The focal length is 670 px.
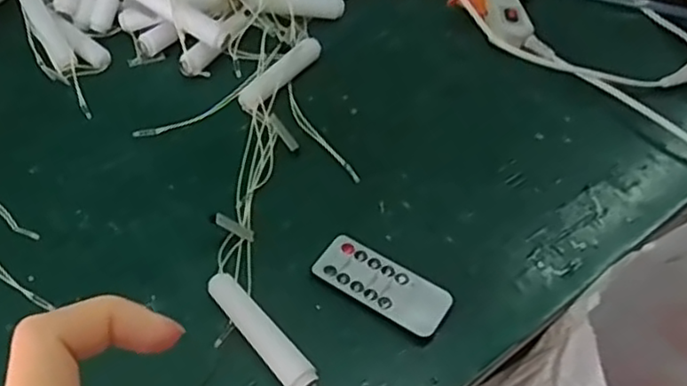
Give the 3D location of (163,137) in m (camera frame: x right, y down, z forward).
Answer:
(-0.141, -0.043, 0.512)

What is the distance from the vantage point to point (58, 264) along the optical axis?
16.55 inches

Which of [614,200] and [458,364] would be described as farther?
[614,200]

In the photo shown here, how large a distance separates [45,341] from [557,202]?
419 millimetres

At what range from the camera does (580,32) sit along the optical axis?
0.70m

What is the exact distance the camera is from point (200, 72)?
1.799 feet

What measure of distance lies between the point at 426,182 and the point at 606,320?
312 mm

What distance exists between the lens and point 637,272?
1.838 feet

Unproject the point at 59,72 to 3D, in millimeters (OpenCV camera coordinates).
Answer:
(-235, -101, 528)

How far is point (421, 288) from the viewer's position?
1.440ft

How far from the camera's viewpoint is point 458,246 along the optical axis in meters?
0.47

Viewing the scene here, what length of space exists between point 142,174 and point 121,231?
0.179 ft

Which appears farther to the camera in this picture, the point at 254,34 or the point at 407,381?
the point at 254,34

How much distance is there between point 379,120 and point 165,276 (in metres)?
0.22

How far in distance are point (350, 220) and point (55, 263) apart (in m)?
0.20

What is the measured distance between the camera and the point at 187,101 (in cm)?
53.7

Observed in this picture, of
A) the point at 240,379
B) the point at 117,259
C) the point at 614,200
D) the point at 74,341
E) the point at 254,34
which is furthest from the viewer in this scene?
the point at 254,34

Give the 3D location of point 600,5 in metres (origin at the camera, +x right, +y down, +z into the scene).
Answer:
(0.233, -0.174, 0.692)

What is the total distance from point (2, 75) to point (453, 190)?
0.38 meters

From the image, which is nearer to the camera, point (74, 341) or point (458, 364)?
point (74, 341)

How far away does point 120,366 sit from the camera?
38.0 centimetres

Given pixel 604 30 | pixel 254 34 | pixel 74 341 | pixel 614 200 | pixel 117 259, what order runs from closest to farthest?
pixel 74 341 < pixel 117 259 < pixel 614 200 < pixel 254 34 < pixel 604 30

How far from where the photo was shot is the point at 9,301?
1.300 feet
